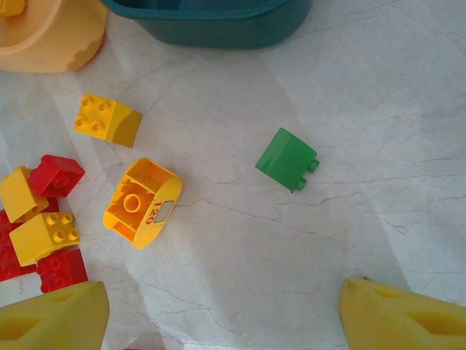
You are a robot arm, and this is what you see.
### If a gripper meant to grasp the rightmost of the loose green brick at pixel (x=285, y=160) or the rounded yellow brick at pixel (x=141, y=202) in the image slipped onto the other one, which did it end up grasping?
the rounded yellow brick

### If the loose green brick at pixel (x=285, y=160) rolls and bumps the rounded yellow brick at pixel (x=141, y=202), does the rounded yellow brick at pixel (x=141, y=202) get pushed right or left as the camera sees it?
left

